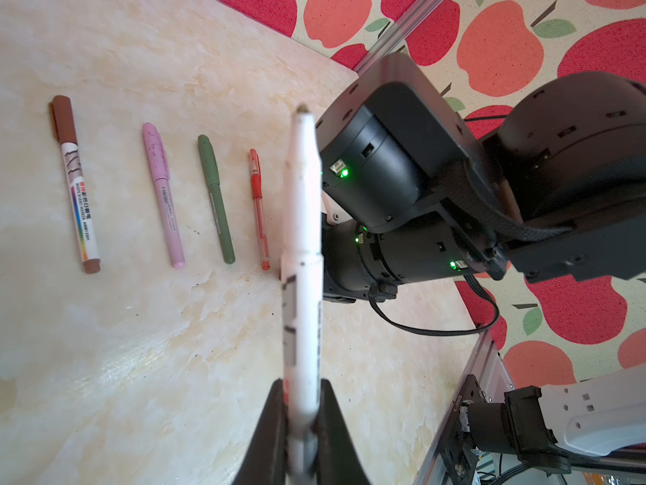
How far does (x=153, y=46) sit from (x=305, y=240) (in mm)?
373

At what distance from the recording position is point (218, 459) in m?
0.208

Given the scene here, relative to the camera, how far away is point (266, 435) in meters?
0.068

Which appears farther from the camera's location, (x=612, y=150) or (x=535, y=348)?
(x=535, y=348)

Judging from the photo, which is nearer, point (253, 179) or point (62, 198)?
point (62, 198)

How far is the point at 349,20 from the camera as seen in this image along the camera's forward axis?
25.18 inches

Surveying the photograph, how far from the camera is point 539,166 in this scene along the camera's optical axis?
0.128m

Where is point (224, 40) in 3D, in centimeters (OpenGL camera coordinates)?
(-15.1, 28.8, -39.4)

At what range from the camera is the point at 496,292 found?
2.310 ft

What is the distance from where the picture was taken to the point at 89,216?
0.628ft

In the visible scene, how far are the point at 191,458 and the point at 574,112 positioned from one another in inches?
11.60

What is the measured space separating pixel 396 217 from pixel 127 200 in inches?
8.79

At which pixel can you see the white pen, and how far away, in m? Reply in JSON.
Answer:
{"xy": [302, 252], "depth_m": 0.063}

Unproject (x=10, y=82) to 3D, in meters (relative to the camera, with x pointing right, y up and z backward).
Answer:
(-0.245, 0.117, -0.189)

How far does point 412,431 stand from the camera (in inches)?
15.09

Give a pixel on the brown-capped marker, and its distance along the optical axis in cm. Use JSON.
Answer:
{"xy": [75, 184], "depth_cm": 19.1}

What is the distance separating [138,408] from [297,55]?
0.593 meters

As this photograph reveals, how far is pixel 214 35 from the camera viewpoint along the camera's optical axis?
1.257 ft
